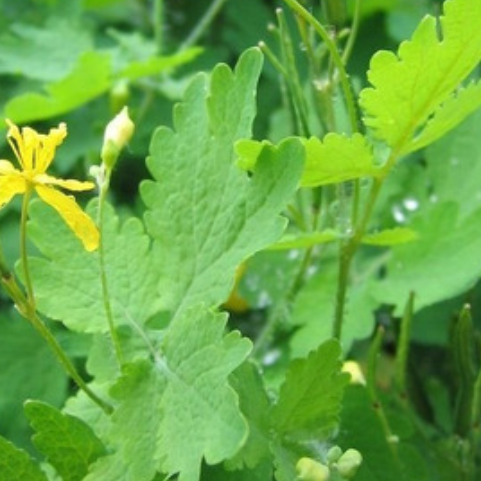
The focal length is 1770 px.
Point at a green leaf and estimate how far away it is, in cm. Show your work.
Position in the image: (214, 187)
Opposite edges: (192, 304), (244, 52)
Apparent size = sqrt((244 - 192)^2 + (304 - 52)^2) = 257 px
Real size ≈ 2.7 cm
Depth = focal length * real size / apparent size = 1770 * 2.7 / 257 = 18.6 cm
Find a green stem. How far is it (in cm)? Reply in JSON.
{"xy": [318, 31], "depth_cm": 18.4}
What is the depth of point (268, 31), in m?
0.294
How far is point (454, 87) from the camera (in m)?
0.182
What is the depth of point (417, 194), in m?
0.242
